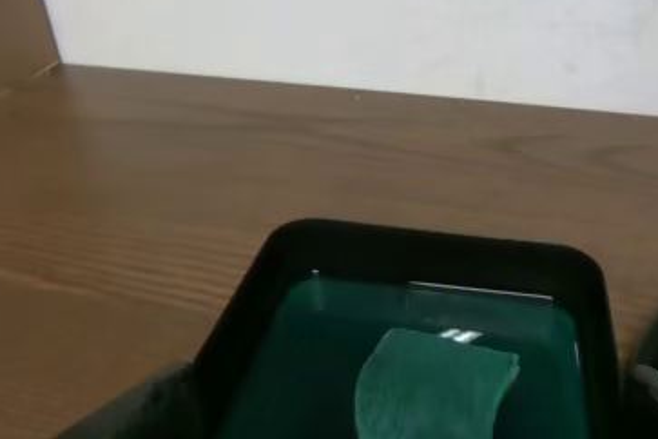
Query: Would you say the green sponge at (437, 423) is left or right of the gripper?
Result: right
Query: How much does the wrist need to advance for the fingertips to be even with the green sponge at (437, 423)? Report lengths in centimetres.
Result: 10.7 cm
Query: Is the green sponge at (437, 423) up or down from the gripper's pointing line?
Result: down
